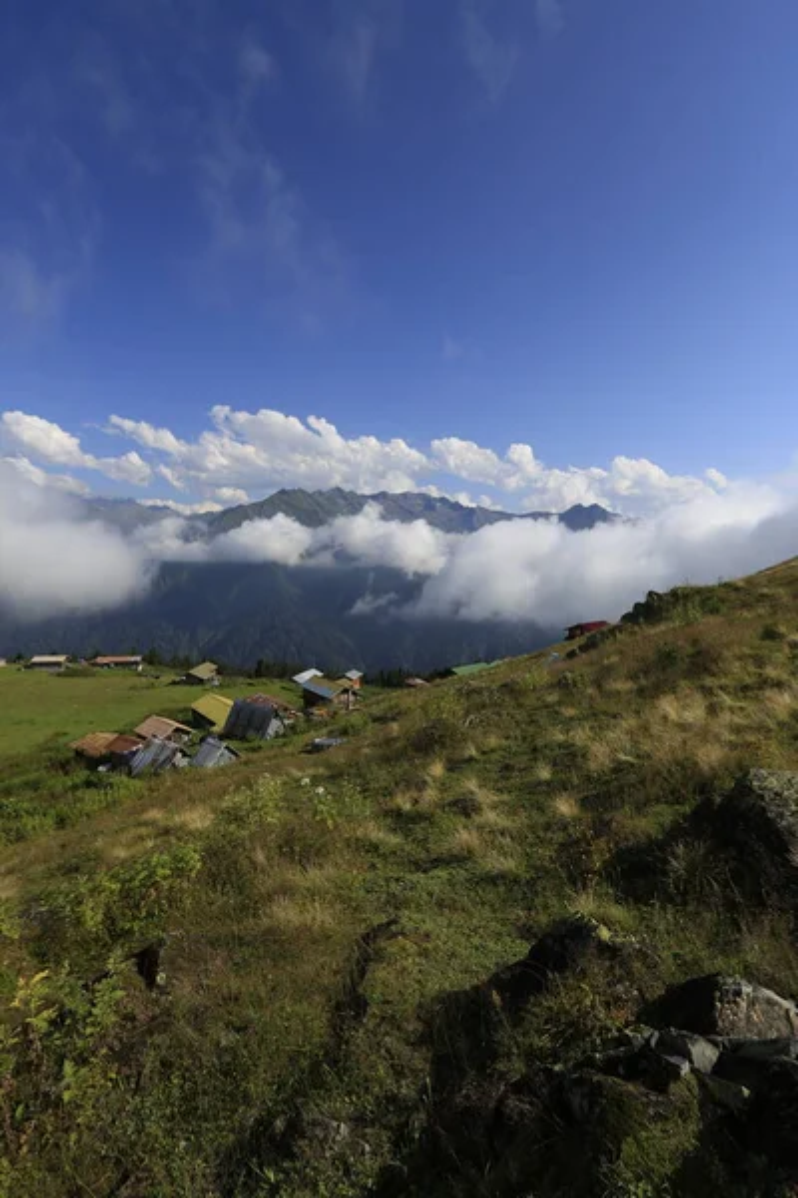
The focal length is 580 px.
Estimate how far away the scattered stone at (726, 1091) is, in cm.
333.0
